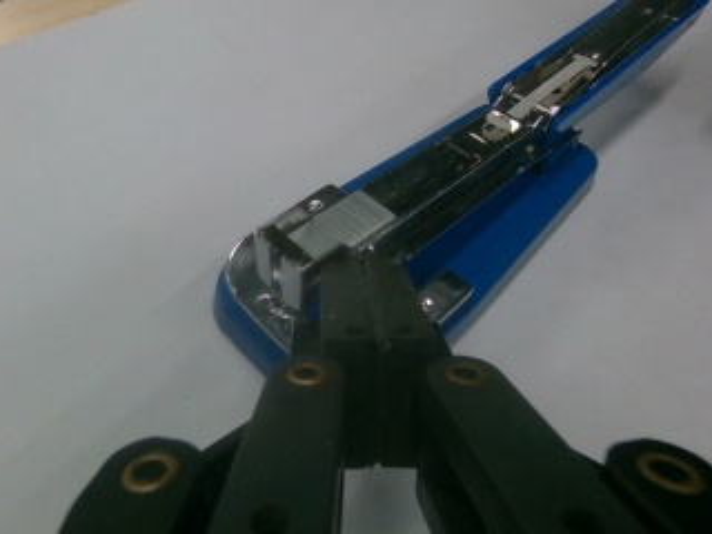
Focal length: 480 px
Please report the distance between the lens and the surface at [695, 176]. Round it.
7 in.

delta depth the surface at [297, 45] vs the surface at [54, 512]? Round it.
5 in.

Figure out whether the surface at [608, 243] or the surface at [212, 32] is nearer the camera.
The surface at [608, 243].

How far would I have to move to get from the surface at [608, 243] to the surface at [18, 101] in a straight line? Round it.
9 in.

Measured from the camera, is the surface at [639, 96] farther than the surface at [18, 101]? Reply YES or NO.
YES.

